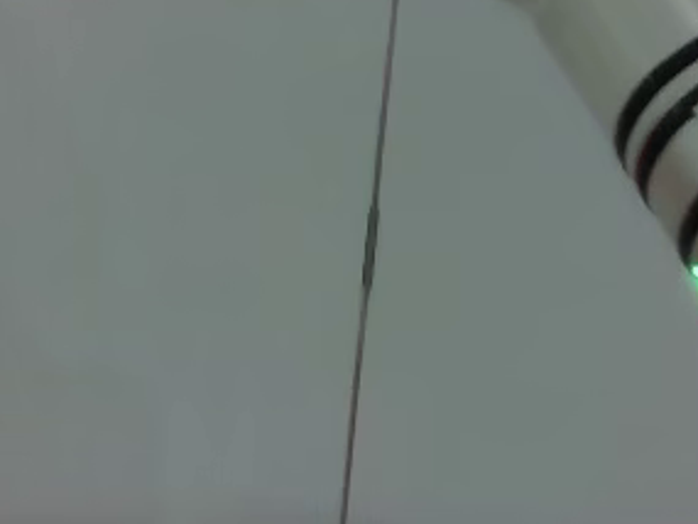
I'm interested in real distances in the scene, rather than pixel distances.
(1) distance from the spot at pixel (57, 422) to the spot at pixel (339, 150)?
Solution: 21.0 cm.
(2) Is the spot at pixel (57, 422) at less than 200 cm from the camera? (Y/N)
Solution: Y.
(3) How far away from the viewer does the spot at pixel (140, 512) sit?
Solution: 80.2 cm.
